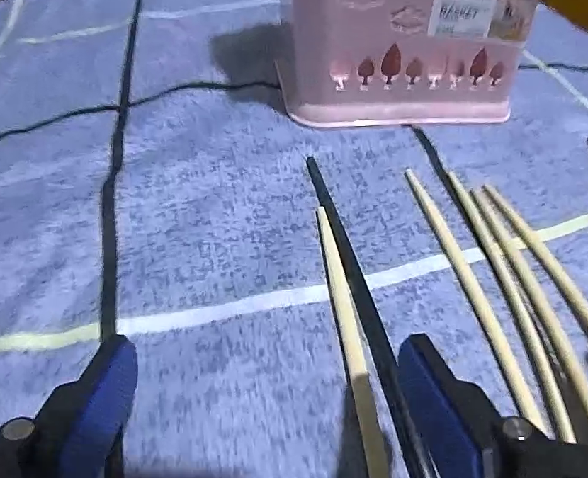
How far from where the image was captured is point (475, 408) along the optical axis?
80 mm

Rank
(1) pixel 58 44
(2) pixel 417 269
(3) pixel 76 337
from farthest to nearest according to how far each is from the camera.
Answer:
(1) pixel 58 44 > (2) pixel 417 269 > (3) pixel 76 337

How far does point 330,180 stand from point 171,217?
7.7 cm

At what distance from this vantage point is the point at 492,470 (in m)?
0.065

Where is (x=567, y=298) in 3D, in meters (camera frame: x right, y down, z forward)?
(0.122, 0.027, 0.166)

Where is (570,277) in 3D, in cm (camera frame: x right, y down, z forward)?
(13.0, 1.9, 17.4)

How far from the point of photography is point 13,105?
0.254 meters

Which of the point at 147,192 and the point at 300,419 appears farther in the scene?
the point at 147,192

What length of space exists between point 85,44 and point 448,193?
12.10 inches

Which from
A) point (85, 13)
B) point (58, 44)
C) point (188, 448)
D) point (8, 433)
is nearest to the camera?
point (8, 433)

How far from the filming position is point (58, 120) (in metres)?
0.238

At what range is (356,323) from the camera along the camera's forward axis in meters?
0.160

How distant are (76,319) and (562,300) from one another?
20.5 cm

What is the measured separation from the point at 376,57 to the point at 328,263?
11.6 centimetres

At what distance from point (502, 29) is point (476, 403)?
209mm

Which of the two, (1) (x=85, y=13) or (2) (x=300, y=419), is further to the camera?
(1) (x=85, y=13)

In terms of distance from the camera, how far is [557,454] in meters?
0.064

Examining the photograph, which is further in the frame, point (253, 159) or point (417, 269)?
point (253, 159)

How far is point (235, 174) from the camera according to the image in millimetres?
206

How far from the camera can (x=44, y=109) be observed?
248mm

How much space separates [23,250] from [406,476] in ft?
0.602

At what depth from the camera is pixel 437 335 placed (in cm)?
15.7

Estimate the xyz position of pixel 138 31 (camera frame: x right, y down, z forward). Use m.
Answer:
(-0.130, -0.176, 0.323)
